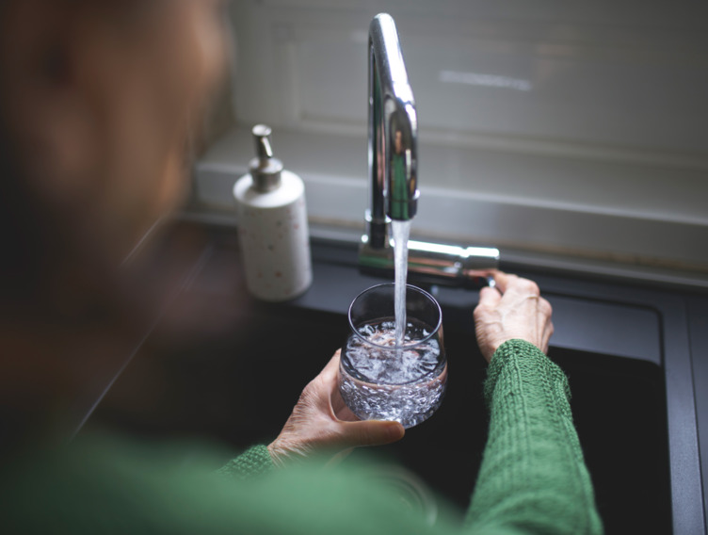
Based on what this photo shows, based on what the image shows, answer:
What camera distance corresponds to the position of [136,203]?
39cm

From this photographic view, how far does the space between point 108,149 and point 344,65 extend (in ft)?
2.41

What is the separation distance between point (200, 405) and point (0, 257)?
0.58 metres

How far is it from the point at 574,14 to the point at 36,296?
836 millimetres

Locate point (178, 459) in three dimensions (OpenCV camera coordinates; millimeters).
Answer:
(-254, 277, 869)

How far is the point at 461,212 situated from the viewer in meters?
0.98

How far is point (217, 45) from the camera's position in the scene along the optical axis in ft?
1.32

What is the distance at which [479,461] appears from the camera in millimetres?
830

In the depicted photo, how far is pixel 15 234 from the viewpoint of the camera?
34cm

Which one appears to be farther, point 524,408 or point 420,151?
point 420,151

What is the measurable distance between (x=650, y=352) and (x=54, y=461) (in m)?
0.75

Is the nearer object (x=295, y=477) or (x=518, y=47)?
(x=295, y=477)

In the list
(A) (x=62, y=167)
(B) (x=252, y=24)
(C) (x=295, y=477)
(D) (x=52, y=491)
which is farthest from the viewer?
(B) (x=252, y=24)

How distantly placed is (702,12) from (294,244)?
669 millimetres

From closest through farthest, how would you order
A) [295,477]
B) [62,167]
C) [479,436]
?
1. [62,167]
2. [295,477]
3. [479,436]

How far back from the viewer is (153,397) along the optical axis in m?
0.86

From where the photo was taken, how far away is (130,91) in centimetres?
37

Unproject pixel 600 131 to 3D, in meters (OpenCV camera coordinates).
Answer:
(0.41, -0.23, 1.00)

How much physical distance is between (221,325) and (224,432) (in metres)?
0.16

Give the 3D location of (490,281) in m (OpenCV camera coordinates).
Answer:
(0.20, 0.02, 0.88)

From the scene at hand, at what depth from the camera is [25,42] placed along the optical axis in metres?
0.30

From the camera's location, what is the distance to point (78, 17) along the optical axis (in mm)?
327

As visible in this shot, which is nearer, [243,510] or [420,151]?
[243,510]
